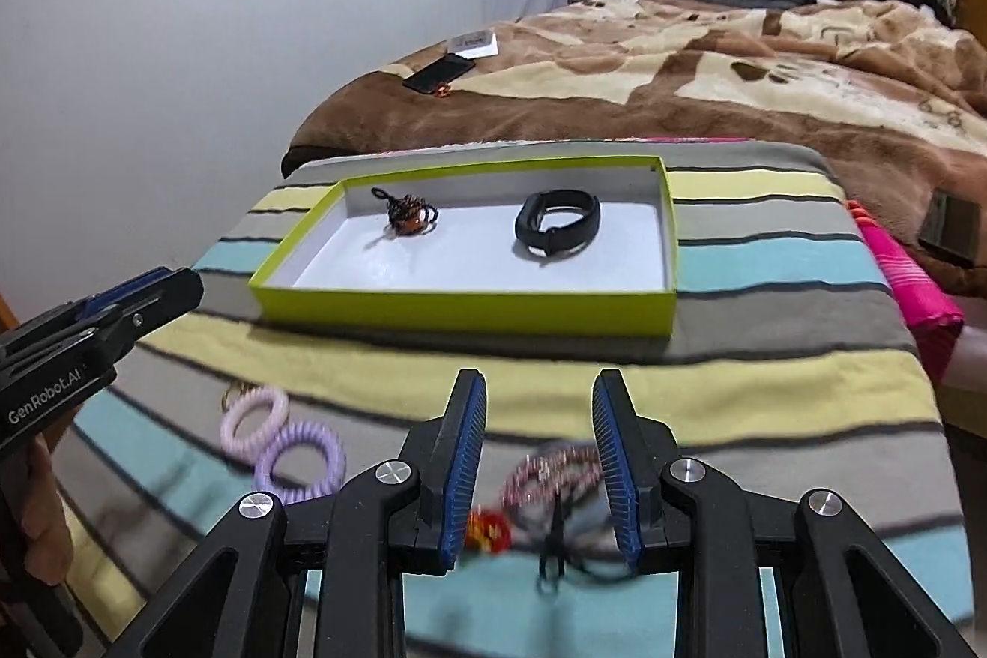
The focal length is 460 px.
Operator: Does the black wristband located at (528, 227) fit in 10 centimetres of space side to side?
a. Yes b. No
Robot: a. Yes
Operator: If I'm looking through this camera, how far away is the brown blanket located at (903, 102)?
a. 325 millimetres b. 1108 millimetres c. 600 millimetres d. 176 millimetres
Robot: c. 600 millimetres
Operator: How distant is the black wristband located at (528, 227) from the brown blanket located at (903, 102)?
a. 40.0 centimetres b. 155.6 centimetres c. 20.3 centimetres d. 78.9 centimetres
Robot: d. 78.9 centimetres
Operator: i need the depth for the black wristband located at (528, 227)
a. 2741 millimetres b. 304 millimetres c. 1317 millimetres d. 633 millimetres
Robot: b. 304 millimetres
